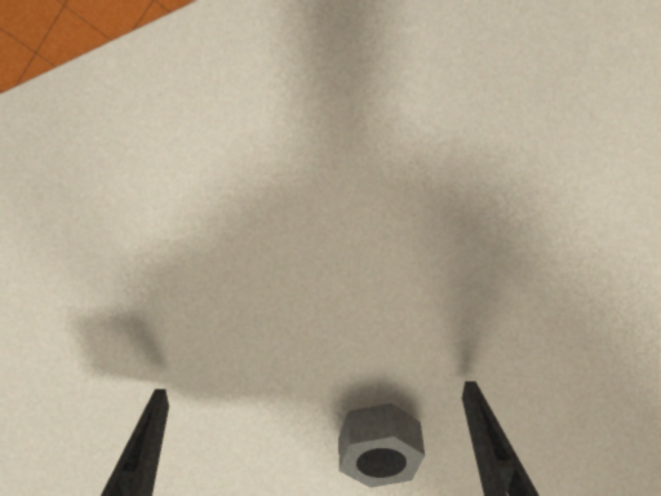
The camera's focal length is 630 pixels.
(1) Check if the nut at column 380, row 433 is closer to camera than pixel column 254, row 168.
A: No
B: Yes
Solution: A: No
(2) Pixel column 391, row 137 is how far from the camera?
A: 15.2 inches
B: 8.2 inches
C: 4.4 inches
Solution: C: 4.4 inches
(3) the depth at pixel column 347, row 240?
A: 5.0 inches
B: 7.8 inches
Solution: A: 5.0 inches
